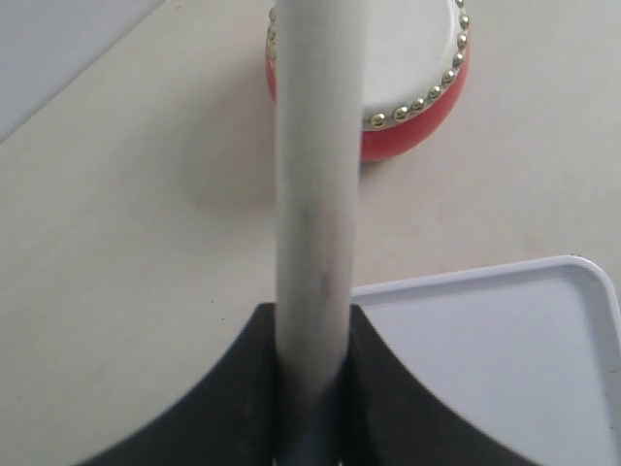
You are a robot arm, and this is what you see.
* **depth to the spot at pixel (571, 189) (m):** 0.367
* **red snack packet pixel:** not found
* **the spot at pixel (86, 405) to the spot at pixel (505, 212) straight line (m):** 0.362
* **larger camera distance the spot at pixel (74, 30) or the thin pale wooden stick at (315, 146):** spot at pixel (74, 30)
